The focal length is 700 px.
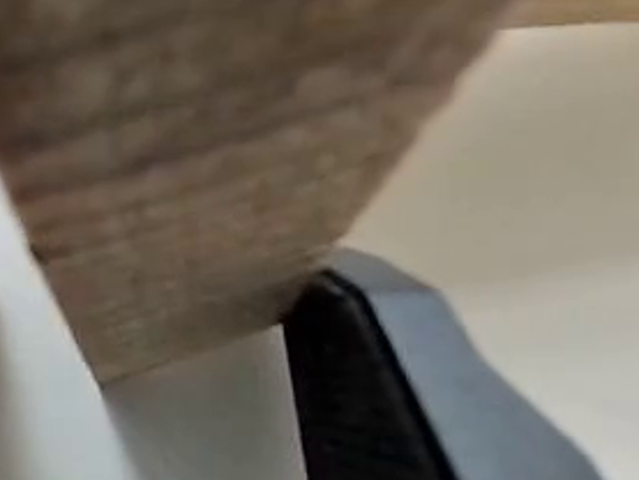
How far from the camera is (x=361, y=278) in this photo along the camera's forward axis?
78 millimetres

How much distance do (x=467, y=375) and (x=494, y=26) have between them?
3.1cm

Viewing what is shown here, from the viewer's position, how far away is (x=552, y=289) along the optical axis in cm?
11.5

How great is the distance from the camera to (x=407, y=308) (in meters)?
0.073

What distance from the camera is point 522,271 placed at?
4.50 inches

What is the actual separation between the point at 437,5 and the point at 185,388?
0.220 ft

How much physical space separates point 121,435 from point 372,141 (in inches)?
2.28

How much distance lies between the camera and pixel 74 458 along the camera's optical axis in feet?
0.294

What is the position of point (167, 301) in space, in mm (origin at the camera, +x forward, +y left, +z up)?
(74, 16, -7)

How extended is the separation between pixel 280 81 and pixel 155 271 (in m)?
0.025

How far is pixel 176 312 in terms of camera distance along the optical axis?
0.079 m

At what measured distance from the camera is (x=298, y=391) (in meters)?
0.094

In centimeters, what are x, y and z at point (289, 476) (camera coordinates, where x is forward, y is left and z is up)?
(9.6, 0.4, -3.2)

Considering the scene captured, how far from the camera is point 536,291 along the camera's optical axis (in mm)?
114

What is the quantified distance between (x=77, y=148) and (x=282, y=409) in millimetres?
63

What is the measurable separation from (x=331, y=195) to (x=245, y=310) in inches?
1.18

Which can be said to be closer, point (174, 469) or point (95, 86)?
point (95, 86)

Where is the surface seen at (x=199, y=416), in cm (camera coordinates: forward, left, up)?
(9.6, 1.6, -2.4)

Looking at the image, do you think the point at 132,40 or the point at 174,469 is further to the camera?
the point at 174,469

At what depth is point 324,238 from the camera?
7.2 centimetres
